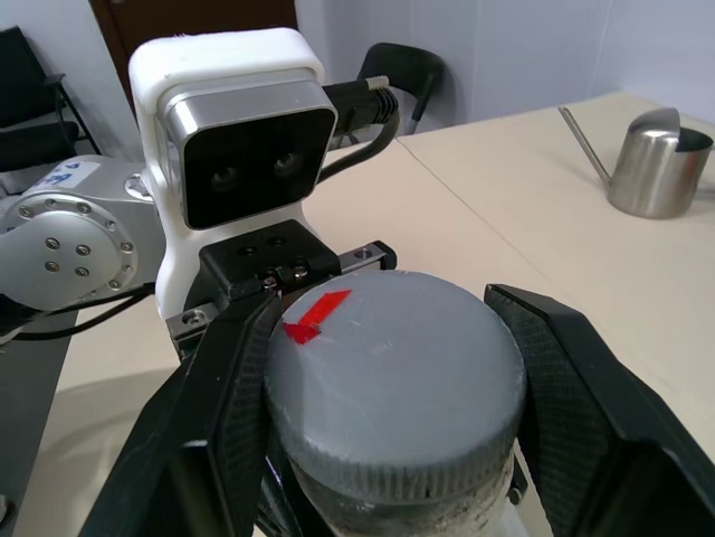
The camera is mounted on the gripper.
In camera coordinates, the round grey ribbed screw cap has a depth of 7.3 centimetres.
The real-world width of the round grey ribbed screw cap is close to 4.4 centimetres.
